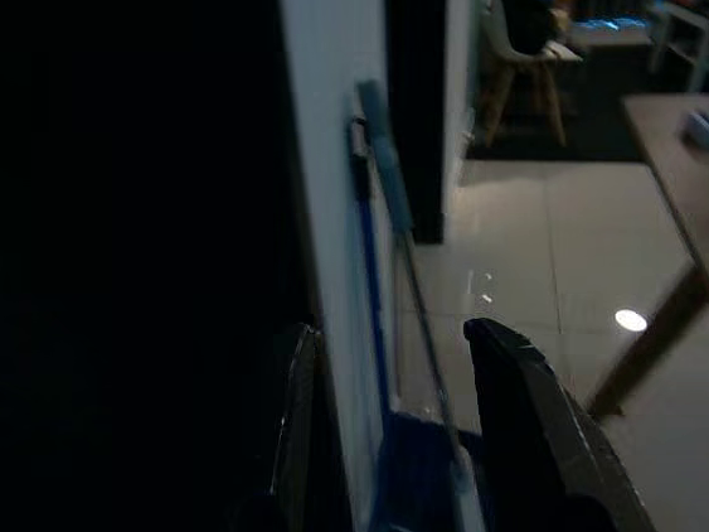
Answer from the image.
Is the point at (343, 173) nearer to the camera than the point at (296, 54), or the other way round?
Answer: the point at (296, 54)
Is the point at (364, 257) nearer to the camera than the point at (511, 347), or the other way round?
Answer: the point at (511, 347)
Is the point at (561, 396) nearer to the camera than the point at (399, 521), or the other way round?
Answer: the point at (561, 396)
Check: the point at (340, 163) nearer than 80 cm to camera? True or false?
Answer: true
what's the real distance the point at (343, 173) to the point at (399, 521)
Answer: 67.7 cm
